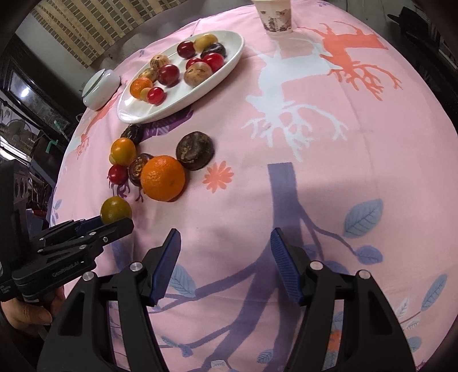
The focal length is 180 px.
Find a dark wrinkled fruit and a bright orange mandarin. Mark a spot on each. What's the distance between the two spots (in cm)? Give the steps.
Dark wrinkled fruit: at (194, 149), depth ≈ 17.5 cm
Bright orange mandarin: at (163, 178), depth ≈ 15.9 cm
Gap in the image plane ≈ 4.2 cm
Depth gap = 17.5 - 15.9 = 1.6 cm
Straight-line distance = sqrt(gap in the image plane^2 + depth gap^2) = sqrt(4.2^2 + 1.6^2) = 4.5 cm
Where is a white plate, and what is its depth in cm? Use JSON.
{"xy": [132, 111], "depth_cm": 27.2}
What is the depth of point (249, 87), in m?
0.20
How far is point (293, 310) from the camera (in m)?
0.11
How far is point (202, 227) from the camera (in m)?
0.17
